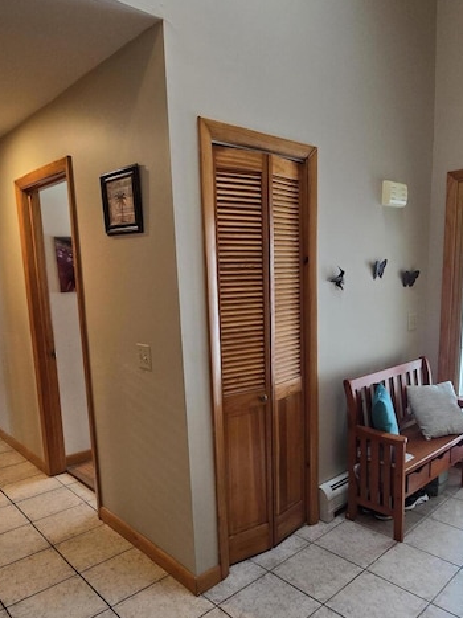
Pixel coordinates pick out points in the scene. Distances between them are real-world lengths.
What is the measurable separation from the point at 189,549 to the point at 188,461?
0.45m

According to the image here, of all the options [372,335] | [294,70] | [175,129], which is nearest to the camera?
[175,129]

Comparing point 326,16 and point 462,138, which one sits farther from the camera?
point 462,138

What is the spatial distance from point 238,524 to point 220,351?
932mm

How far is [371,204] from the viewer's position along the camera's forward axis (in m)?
2.89

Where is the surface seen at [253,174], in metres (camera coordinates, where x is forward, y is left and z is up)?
(2.24, -0.11, 0.63)

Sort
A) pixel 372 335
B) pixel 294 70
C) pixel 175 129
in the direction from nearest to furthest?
pixel 175 129 → pixel 294 70 → pixel 372 335

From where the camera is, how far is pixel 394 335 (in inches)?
125

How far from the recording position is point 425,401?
2886 millimetres

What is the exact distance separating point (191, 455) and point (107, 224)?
1.20 meters

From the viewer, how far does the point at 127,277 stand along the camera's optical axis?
7.56 feet

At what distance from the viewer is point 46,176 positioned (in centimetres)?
293

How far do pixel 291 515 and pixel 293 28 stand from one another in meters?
2.58

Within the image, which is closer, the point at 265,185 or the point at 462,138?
the point at 265,185

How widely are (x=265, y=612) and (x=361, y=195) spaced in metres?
2.31

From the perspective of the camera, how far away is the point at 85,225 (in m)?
2.60

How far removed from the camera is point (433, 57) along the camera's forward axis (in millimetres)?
3317

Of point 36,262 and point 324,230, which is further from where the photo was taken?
point 36,262

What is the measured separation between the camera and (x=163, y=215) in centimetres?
202

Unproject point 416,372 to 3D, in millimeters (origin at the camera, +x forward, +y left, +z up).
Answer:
(3115, -1294, -453)

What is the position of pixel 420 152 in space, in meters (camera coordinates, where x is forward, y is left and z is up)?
(3.27, -1.34, 1.08)

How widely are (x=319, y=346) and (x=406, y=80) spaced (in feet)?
6.24

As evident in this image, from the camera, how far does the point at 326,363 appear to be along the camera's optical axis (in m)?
2.67
